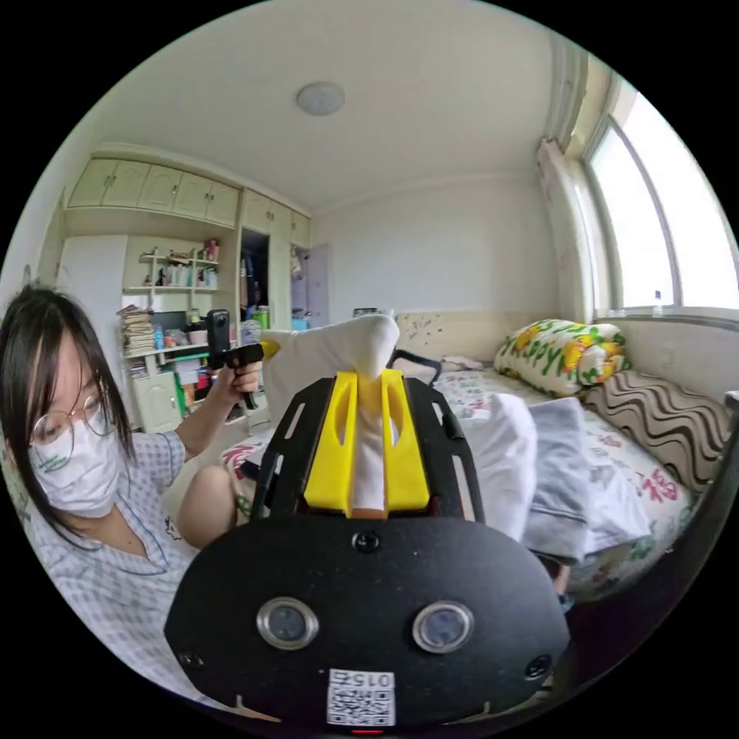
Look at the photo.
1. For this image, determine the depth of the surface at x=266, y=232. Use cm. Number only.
271.1
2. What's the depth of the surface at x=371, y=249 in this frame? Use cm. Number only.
313.7
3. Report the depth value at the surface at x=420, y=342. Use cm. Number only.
301.7
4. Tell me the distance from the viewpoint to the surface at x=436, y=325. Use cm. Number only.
286.5
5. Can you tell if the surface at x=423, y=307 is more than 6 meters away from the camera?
no
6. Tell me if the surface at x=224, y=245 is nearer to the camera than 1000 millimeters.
no
